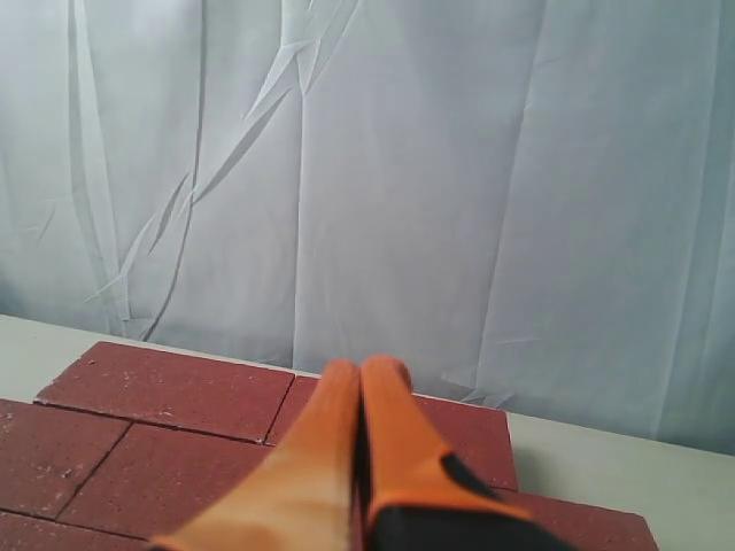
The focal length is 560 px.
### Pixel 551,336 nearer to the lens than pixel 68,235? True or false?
true

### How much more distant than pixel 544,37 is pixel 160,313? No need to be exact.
22 cm

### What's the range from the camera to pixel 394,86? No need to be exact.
61 cm

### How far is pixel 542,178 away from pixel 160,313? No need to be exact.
53 cm

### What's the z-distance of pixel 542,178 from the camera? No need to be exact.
61 cm

